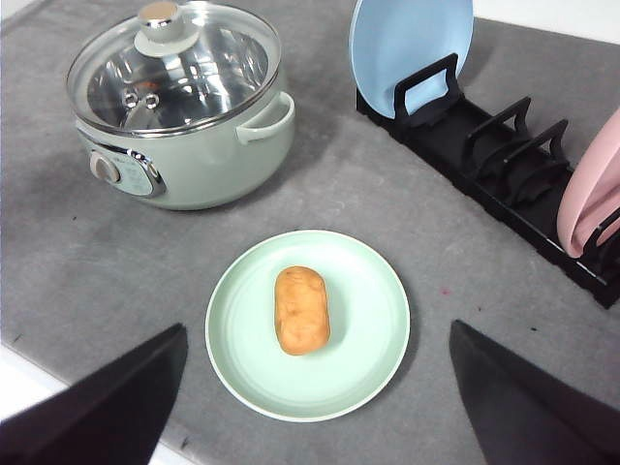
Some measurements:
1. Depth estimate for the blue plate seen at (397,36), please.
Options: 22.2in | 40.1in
22.2in
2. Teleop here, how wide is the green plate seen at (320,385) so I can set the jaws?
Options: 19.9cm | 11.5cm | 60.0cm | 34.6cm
19.9cm
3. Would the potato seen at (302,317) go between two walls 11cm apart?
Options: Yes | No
Yes
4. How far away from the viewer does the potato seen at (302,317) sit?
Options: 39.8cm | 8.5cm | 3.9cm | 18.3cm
39.8cm
